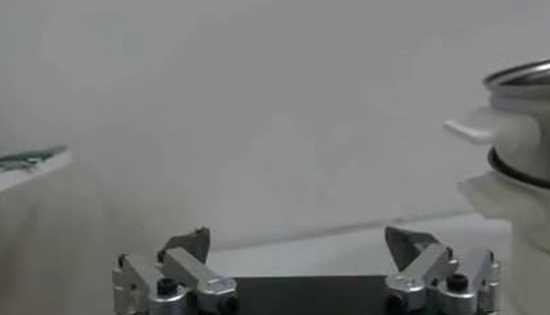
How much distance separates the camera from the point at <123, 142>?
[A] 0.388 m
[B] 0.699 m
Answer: [B]
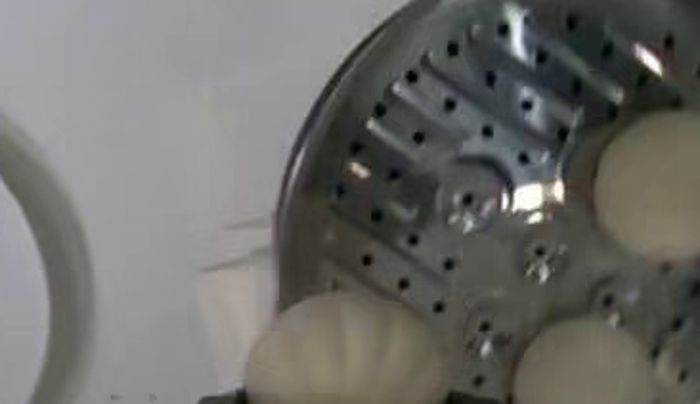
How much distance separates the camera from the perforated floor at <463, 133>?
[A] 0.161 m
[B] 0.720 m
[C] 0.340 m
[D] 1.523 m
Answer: [C]
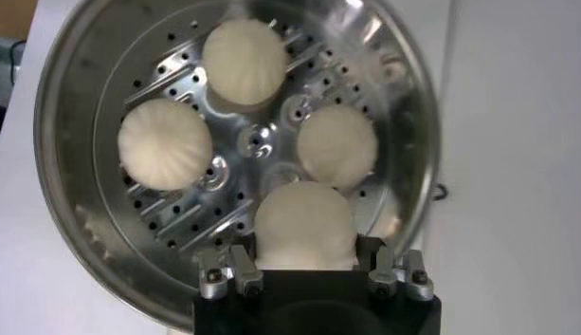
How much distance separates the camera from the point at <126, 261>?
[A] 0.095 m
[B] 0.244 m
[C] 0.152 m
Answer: [B]
